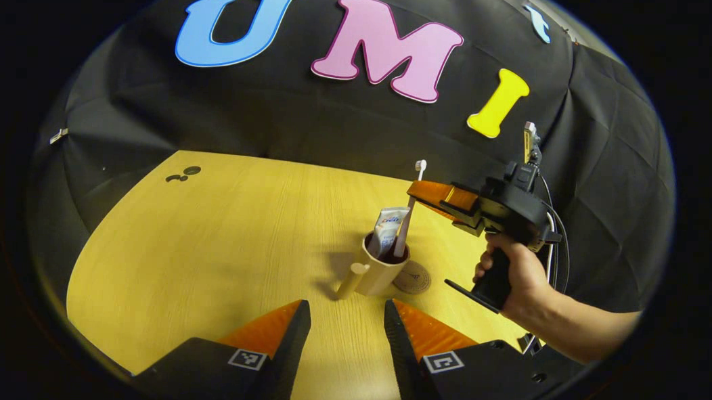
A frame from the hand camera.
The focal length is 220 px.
Input: What is the depth value of the yellow wooden table at column 210, row 250? In centimeters, please. Round it.
Output: 31 centimeters
Input: Which one is less deep in the scene, the surface at column 342, row 260 or the tan cup at column 382, row 272?
Output: the tan cup at column 382, row 272
Input: Order the white toothbrush at column 408, row 216 and the round coaster at column 413, row 278 by distance to the camera: which is closest?
Output: the white toothbrush
